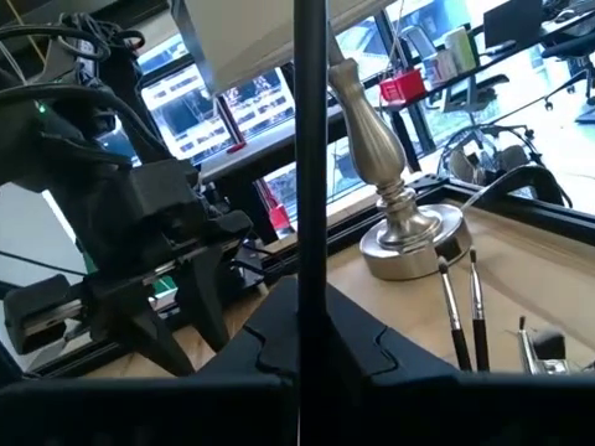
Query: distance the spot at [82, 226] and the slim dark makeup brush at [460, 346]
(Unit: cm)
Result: 24.7 cm
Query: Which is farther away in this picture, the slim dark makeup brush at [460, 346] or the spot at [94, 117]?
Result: the spot at [94, 117]
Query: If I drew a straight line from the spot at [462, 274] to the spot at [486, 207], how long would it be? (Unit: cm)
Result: 14.1 cm
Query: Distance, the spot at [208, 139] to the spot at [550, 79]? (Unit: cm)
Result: 293.1 cm
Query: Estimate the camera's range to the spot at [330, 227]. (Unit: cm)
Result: 67.3 cm
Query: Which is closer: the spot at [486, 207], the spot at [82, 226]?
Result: the spot at [82, 226]
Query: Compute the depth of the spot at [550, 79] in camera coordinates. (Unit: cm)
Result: 350.4 cm
